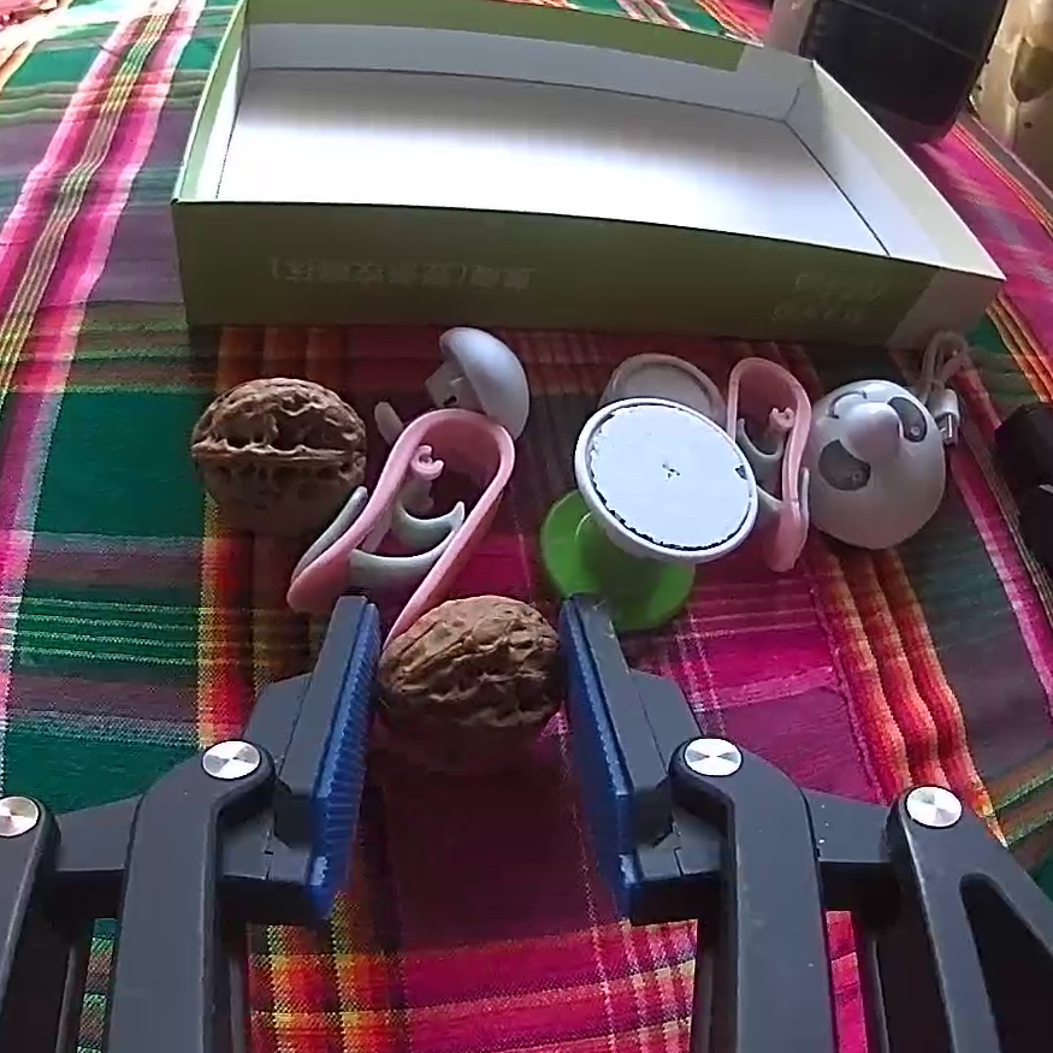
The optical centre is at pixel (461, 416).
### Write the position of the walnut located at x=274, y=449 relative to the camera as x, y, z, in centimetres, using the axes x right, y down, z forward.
(-3.3, 0.4, 12.5)

